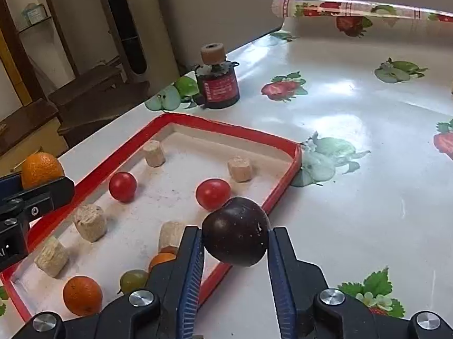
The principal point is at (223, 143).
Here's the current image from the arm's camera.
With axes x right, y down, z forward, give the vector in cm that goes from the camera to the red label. (-1.4, -9.2, 45.4)
